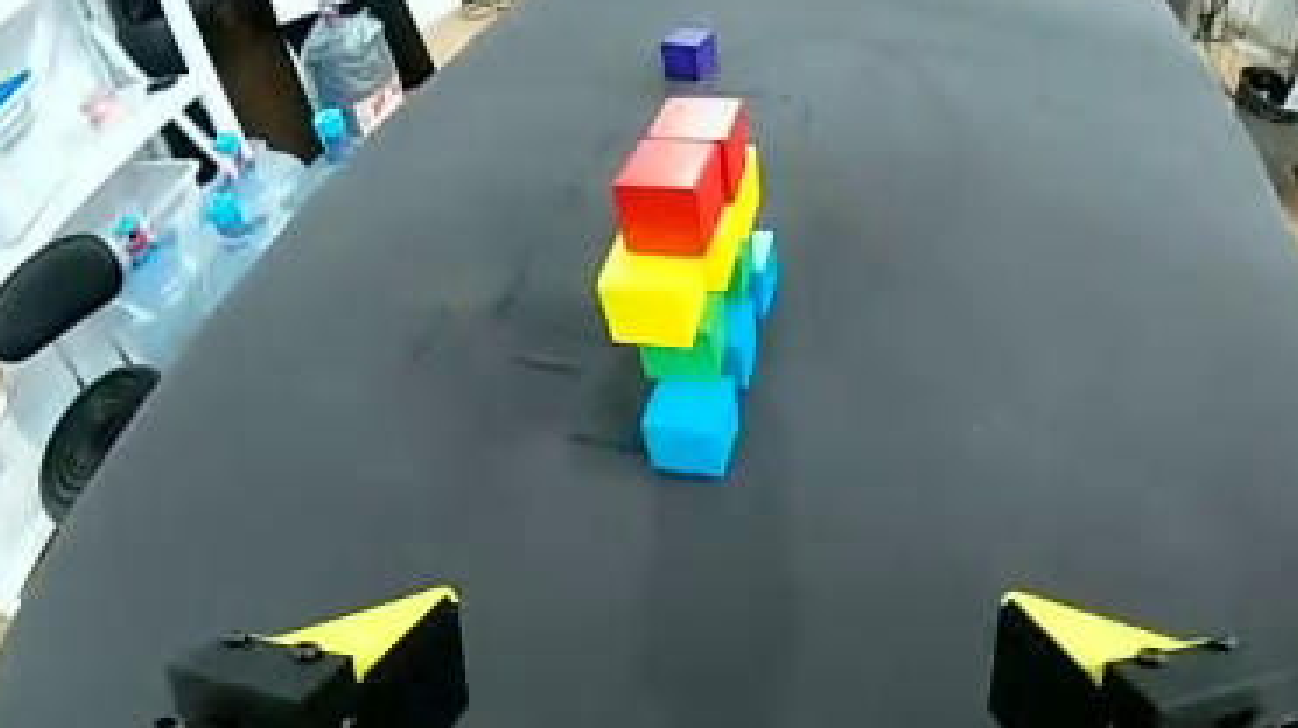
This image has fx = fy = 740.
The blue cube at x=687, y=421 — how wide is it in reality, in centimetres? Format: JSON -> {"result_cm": 3.7}
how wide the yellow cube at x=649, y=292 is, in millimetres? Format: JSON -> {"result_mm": 37}
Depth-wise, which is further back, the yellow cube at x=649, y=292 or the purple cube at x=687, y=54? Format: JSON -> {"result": "purple cube"}
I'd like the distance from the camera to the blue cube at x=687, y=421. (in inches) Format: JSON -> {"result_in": 11.1}
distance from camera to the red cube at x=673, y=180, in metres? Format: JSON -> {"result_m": 0.241}
